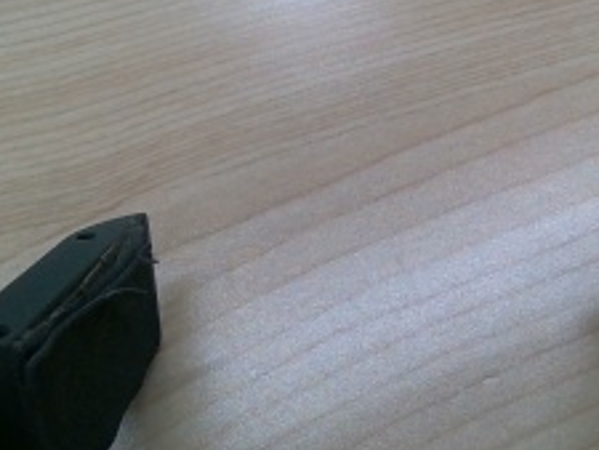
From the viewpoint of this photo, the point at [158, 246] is 11.1 centimetres away.
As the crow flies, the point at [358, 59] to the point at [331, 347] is 6.4 centimetres.
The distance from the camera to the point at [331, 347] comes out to 9.9 centimetres.
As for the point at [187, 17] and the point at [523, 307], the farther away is the point at [187, 17].
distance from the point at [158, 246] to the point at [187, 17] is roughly 5.8 centimetres
